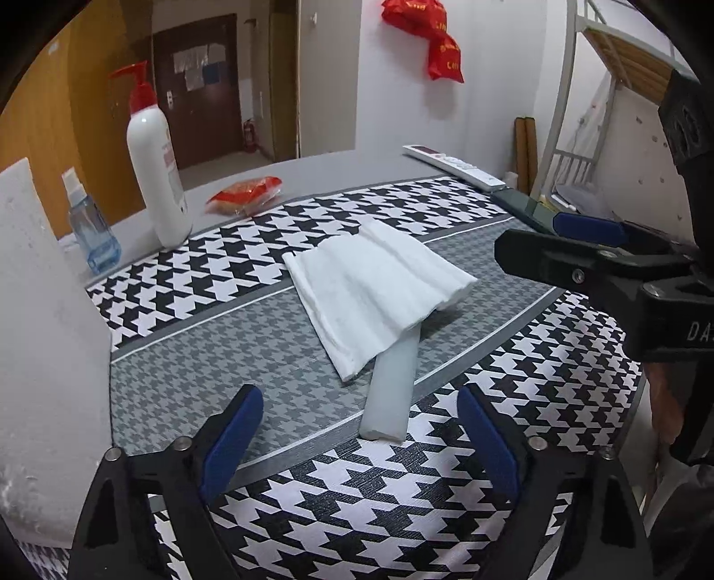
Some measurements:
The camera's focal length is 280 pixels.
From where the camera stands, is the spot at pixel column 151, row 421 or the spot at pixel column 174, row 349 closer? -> The spot at pixel column 151, row 421
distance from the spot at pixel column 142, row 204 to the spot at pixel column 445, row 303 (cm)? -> 219.7 cm
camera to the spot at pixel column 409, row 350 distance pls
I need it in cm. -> 15.1 cm
